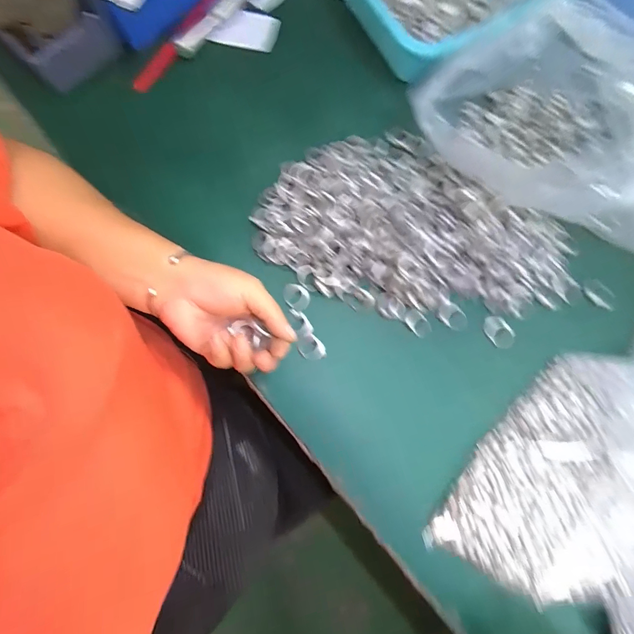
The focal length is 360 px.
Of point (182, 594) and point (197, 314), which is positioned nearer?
point (197, 314)

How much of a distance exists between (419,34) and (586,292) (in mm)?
317

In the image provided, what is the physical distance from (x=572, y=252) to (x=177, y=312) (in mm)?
399

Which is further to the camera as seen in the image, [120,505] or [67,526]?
[120,505]

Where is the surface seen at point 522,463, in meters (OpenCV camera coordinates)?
(0.178, 0.126, 0.338)

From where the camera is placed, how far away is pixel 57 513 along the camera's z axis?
17.8 centimetres

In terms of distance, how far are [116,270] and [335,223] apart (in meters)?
0.202

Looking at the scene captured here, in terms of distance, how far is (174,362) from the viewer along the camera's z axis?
361 millimetres

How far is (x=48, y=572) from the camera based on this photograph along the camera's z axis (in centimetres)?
16.6

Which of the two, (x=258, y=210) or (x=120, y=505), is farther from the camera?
(x=258, y=210)

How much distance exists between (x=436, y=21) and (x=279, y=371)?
1.386 ft

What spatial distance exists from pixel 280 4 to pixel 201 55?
0.415 feet

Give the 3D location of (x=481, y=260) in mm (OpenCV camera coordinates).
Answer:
(161, -59, 368)

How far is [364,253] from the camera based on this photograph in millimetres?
356

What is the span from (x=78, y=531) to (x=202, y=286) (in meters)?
0.166

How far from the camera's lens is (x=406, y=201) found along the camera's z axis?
36.7 cm

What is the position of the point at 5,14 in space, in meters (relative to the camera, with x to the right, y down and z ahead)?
(-0.330, -0.322, 0.343)

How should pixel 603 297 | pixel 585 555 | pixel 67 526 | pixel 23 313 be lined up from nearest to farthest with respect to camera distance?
pixel 67 526, pixel 23 313, pixel 585 555, pixel 603 297

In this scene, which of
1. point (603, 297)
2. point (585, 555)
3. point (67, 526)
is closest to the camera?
point (67, 526)

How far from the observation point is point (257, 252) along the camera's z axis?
367mm

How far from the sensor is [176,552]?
0.835ft

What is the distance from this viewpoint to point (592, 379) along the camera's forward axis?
361mm

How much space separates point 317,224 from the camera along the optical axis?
0.359 m
